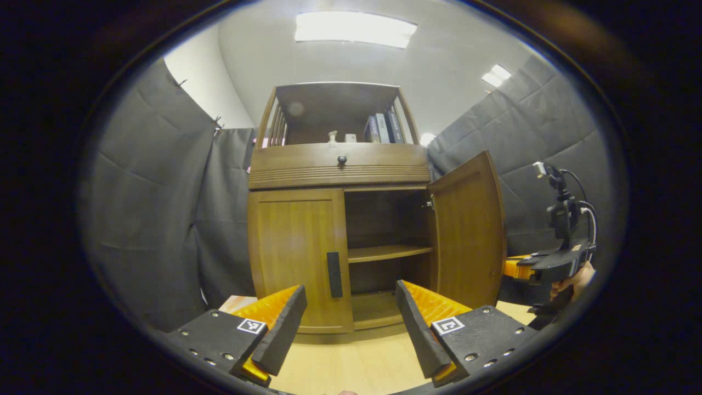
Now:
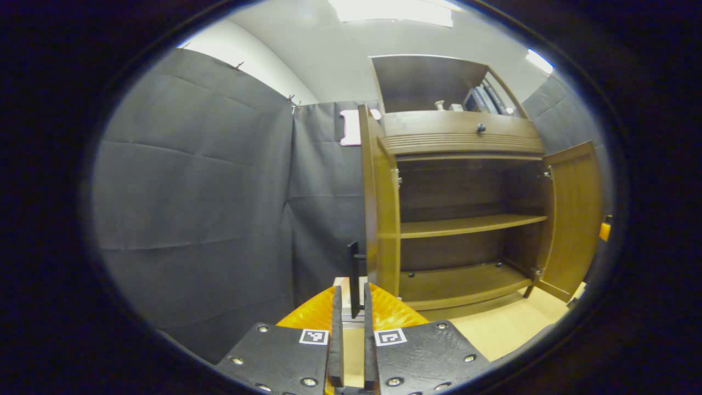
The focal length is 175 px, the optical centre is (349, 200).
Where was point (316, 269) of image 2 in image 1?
[221, 287]
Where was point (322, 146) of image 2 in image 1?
[231, 172]
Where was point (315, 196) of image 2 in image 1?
[217, 219]
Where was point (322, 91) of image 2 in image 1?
[255, 113]
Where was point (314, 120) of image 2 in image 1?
[229, 145]
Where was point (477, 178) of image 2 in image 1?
[365, 209]
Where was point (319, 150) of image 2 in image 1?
[227, 176]
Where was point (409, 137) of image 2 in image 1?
[264, 173]
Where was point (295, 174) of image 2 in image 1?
[203, 196]
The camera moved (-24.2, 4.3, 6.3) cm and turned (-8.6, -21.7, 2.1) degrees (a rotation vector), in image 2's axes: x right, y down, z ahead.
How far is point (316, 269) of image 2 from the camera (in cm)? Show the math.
Match in image 1: (221, 287)
Lens distortion: too large to triangulate
Estimated depth ≈ 105.5 cm
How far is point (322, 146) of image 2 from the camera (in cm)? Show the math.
Match in image 1: (231, 172)
Lens distortion: too large to triangulate
Estimated depth ≈ 121.2 cm
